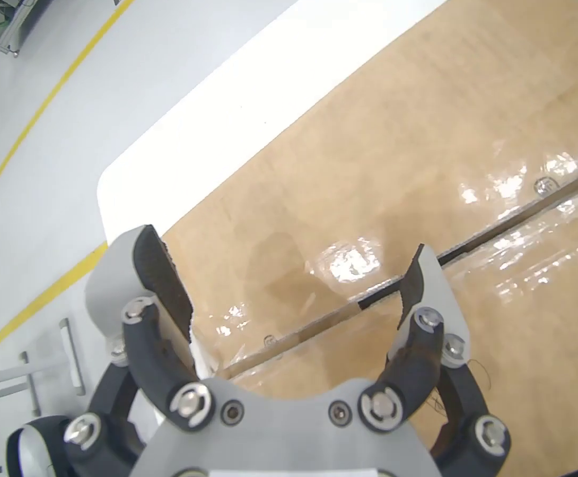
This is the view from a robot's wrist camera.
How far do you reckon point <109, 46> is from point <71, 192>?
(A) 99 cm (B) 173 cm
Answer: (A)
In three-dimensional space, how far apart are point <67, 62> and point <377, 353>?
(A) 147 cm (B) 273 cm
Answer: (B)
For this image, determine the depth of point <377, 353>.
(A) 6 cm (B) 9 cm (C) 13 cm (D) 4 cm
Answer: (C)
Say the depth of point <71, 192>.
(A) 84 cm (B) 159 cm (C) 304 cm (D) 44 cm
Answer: (B)
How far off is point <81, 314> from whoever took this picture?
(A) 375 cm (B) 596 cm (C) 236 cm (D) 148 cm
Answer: (D)
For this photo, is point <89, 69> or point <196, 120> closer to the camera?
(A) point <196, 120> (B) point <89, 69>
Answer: (A)
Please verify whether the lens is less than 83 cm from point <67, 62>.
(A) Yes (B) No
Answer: (B)
